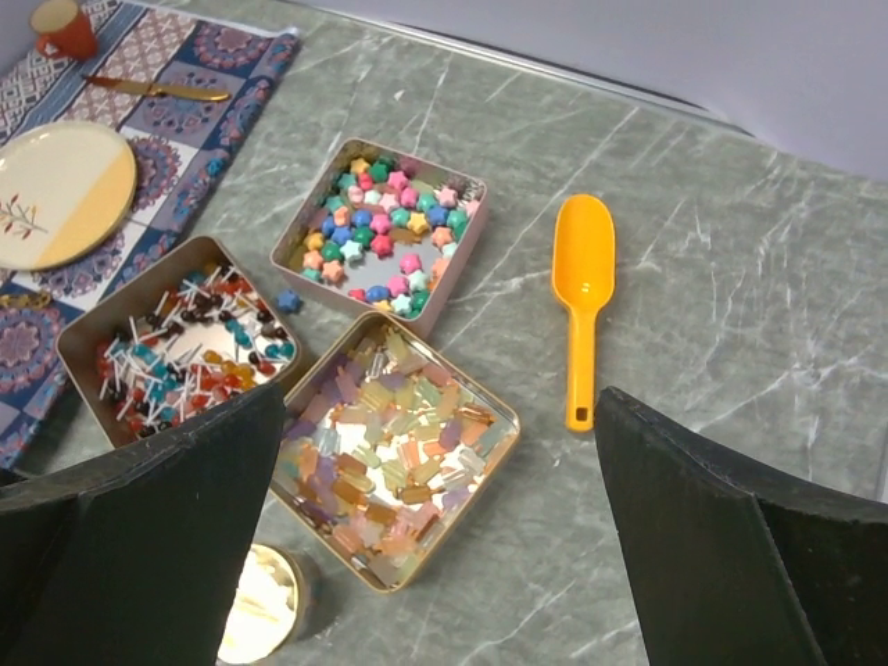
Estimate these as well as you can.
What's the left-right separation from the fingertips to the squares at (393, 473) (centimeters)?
left: 5.2 centimetres

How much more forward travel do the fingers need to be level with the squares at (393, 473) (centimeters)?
13.6 centimetres

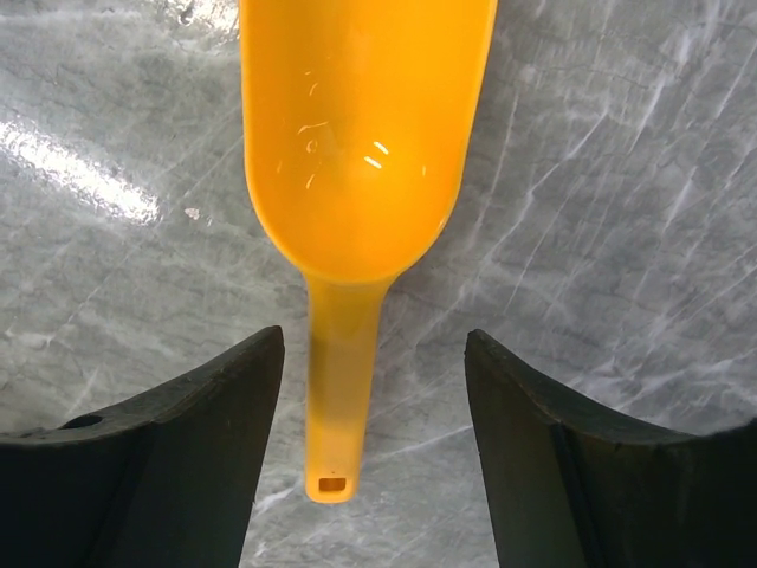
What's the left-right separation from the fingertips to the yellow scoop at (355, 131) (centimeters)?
left: 0.4 centimetres

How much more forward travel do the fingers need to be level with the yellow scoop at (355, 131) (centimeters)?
3.4 centimetres

